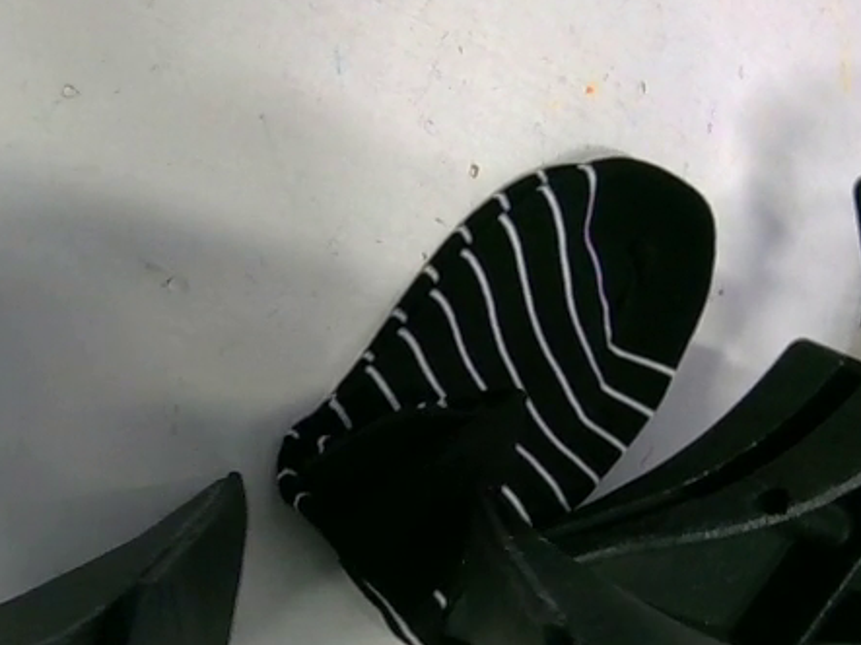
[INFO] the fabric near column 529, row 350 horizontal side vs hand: right
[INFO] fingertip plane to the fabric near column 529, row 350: 5.2 centimetres
